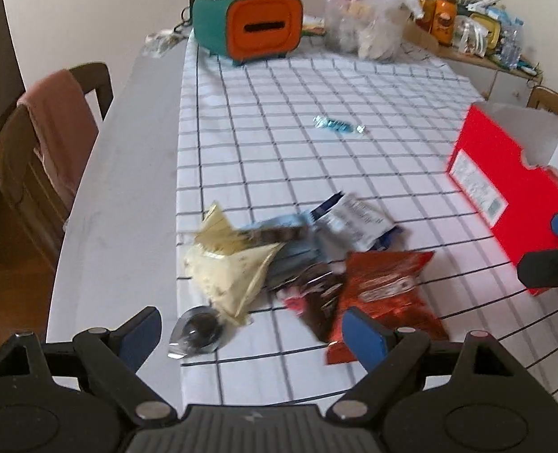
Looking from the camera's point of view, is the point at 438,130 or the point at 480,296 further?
the point at 438,130

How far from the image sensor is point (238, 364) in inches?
8.90

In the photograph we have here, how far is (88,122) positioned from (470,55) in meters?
1.112

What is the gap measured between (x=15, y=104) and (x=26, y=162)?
2.485 meters

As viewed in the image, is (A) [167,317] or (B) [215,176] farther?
(B) [215,176]

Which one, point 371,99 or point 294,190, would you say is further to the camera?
point 371,99

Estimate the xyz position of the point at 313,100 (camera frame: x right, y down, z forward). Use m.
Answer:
(0.059, -0.206, 0.519)

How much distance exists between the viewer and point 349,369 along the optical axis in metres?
0.228

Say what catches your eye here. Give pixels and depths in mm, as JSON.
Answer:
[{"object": "table", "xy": [112, 183], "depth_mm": 351}, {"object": "red packet", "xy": [381, 292], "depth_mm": 224}, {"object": "black grid", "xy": [300, 121], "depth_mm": 465}]

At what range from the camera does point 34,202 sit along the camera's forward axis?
43.4cm

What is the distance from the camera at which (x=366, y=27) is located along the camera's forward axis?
0.635 meters

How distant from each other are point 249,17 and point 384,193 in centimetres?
42.9

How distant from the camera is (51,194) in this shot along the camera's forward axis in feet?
1.786

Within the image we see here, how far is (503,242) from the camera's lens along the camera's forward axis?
319 millimetres

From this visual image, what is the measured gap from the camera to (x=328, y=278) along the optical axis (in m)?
0.246

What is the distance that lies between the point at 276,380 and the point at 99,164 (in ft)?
1.093

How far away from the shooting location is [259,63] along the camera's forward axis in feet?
2.033

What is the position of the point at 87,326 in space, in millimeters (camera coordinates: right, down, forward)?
(-155, 82, 231)
